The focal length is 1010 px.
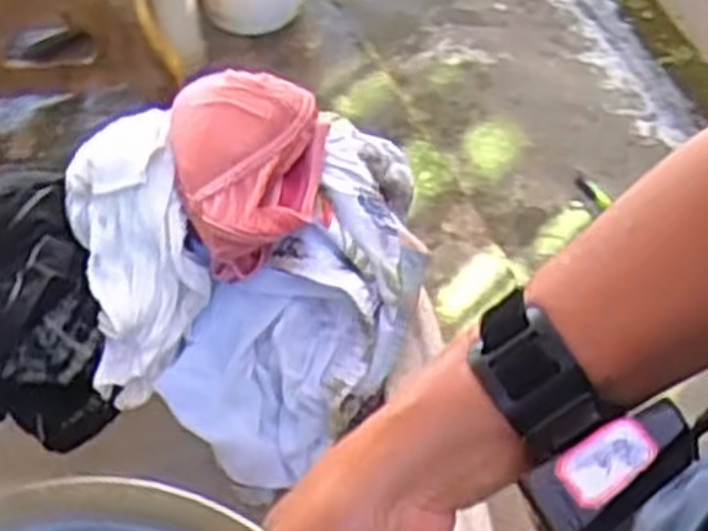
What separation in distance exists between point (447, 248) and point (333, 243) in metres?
1.047

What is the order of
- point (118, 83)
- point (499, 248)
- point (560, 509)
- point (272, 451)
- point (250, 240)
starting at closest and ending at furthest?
point (560, 509)
point (250, 240)
point (272, 451)
point (499, 248)
point (118, 83)

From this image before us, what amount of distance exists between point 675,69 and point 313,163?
1610mm

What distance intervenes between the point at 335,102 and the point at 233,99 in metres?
1.372

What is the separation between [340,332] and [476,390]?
22.8cm

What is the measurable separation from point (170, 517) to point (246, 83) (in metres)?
0.273

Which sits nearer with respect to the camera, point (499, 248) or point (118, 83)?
point (499, 248)

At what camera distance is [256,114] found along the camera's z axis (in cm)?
61.4

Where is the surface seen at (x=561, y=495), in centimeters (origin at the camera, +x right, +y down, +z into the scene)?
(7.8, 8.6, 37.2)

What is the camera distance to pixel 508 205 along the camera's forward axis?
1.868m

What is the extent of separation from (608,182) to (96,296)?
1482 millimetres

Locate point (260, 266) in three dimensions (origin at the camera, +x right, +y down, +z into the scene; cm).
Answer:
(-5.5, 0.1, 60.7)

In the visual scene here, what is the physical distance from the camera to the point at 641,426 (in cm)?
38.0

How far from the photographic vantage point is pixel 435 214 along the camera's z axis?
1.726 metres

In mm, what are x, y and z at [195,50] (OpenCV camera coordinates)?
(-309, -422, 2011)

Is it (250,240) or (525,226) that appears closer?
(250,240)

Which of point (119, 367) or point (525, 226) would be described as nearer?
point (119, 367)

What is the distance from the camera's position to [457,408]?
39.3cm

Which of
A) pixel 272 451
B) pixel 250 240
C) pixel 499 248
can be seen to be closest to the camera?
pixel 250 240

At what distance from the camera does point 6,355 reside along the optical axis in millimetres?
608

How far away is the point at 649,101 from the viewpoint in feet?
6.509

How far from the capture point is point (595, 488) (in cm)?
37.3

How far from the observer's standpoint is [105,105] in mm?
1966
